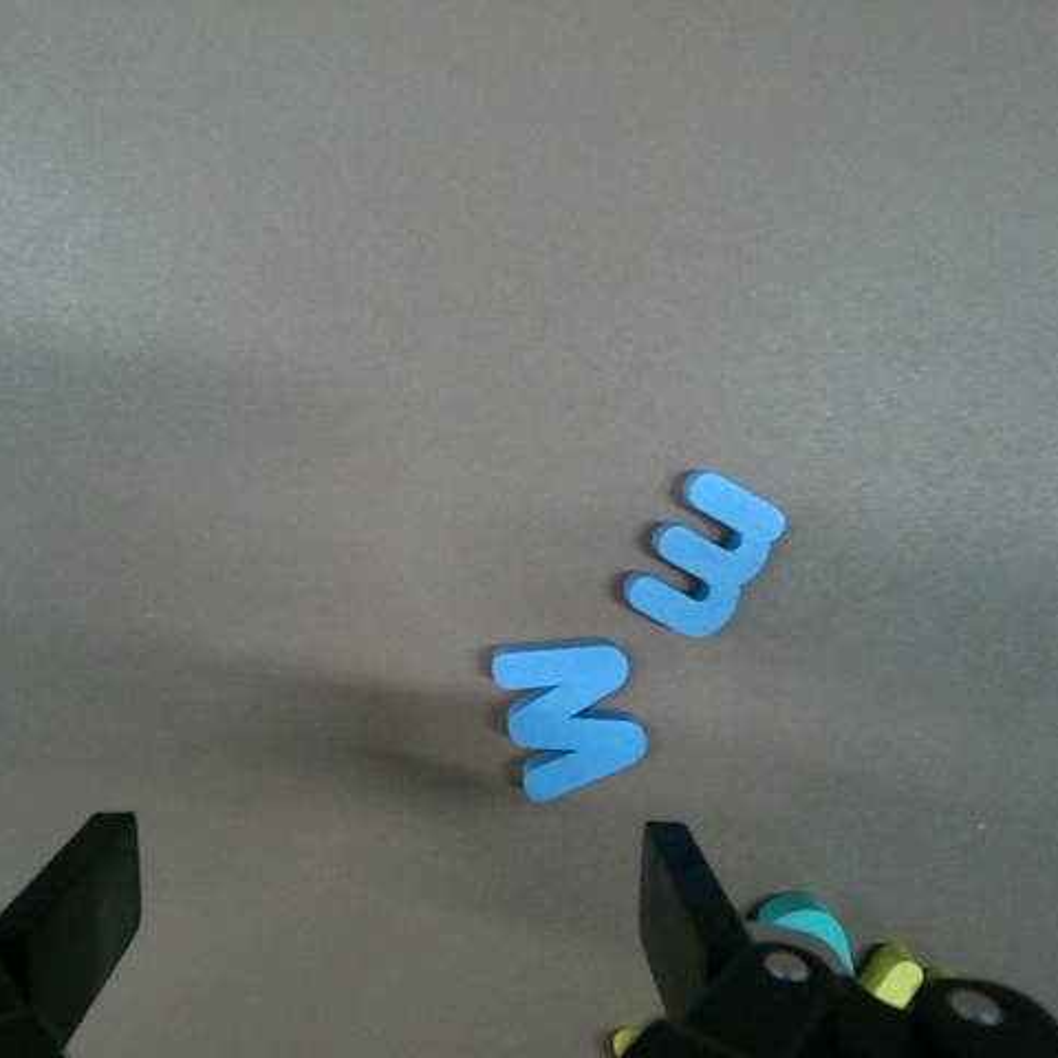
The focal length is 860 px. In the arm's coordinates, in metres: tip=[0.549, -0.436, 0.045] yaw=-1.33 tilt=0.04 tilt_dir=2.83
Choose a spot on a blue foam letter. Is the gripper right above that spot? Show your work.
Blue foam letter: at (587, 743)
Where the gripper would land: (408, 761)
Error right in the picture: about 0.044 m
Error up in the picture: about 0.007 m
Picture right, in the arm's axes = (cos(yaw), sin(yaw)) = (cos(-1.33), sin(-1.33)) = (0.238, -0.971)
Picture up, in the arm's axes = (-sin(yaw), cos(yaw)) = (0.971, 0.238)
Move = error right * picture right + error up * picture up = 0.044 * (0.238, -0.971) + 0.007 * (0.971, 0.238) = (0.017, -0.041) m
Goal = tip + move = (0.549, -0.436) + (0.017, -0.041) = (0.566, -0.477) m
Distance to move = sqrt(0.017^2 + (-0.041)^2) = 0.044 m
Lined up (within 0.02 m)? 0.044 >= 0.02, so no
